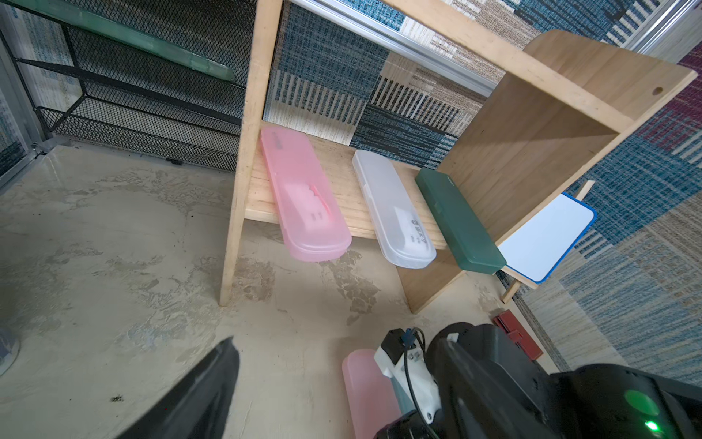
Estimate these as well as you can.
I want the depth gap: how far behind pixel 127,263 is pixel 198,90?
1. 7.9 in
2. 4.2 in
2. 4.2 in
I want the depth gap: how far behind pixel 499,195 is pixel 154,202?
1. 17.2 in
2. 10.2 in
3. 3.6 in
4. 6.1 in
3. 3.6 in
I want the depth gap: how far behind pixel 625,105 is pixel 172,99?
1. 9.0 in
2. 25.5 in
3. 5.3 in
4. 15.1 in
1. 9.0 in
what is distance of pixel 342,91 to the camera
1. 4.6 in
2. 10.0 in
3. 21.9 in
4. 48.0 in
3. 21.9 in
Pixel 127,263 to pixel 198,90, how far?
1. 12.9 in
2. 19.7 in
1. 12.9 in
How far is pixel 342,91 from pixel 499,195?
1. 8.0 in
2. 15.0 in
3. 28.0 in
2. 15.0 in
